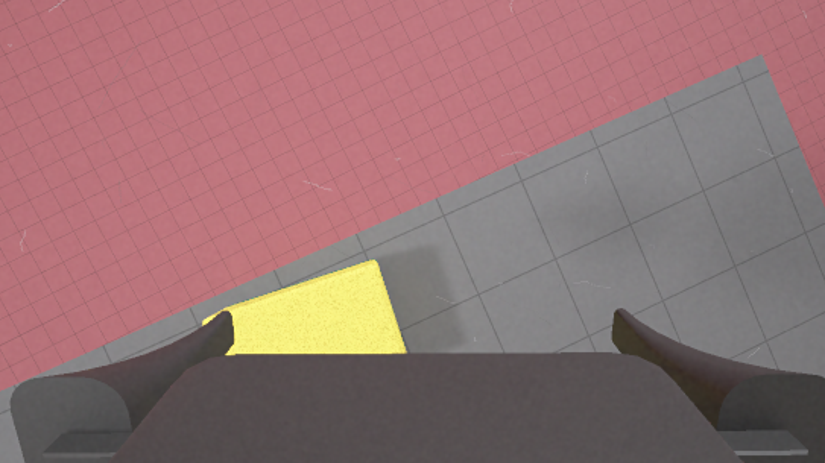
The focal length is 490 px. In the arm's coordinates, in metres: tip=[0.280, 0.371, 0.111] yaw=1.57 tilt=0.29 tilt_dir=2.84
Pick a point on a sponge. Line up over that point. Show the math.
Sponge: pixel (319, 316)
Spot straight below the gripper: (400, 273)
Offset right in the picture ≈ -0.041 m
Offset up in the picture ≈ -0.017 m
Picture right, in the arm's axes = (cos(yaw), sin(yaw)) = (cos(1.57), sin(1.57)) = (0.001, 1.000)
Picture up, in the arm's axes = (-sin(yaw), cos(yaw)) = (-1.000, 0.001)
Move = offset right × picture right + offset up × picture up = -0.041 × (0.001, 1.000) + (-0.017) × (-1.000, 0.001) = (0.017, -0.041) m
New position = tip + move = (0.280, 0.371) + (0.017, -0.041) = (0.297, 0.330) m
Distance to move = √(0.017² + (-0.041)²) = 0.044 m
Lined up already (within 0.02 m)? 0.044 ≥ 0.02, so no
